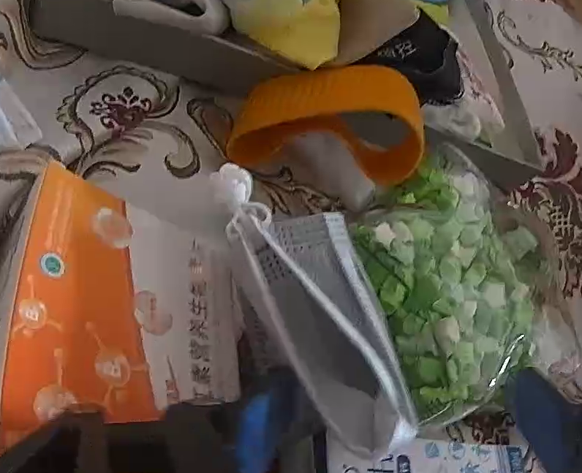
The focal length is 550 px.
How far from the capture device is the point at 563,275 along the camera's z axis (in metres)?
0.375

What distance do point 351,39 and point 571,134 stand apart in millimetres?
275

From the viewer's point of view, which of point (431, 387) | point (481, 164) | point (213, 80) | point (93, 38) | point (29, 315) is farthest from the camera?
point (481, 164)

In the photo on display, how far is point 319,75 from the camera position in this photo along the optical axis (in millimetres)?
254

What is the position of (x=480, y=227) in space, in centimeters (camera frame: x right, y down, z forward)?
(9.3, -0.5, 26.1)

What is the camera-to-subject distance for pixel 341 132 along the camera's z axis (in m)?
0.250

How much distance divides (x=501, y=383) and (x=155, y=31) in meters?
0.230

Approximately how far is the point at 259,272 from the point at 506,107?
0.335m

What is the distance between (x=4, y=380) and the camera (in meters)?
0.113

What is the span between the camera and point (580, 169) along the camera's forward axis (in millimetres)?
416

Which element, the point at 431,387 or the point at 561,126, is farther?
the point at 561,126

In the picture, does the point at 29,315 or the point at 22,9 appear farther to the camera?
the point at 22,9

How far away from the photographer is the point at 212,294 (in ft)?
0.598

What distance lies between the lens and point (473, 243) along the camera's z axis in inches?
9.97

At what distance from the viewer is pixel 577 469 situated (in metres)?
0.069

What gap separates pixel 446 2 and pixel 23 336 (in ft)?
1.617

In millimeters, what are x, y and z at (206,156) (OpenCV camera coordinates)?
(-40, -37, 252)

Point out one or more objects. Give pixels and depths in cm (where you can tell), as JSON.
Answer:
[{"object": "orange-and-white box", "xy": [77, 327], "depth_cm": 13.6}, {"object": "grey face mask", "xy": [318, 306]}, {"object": "orange band", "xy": [325, 117]}]
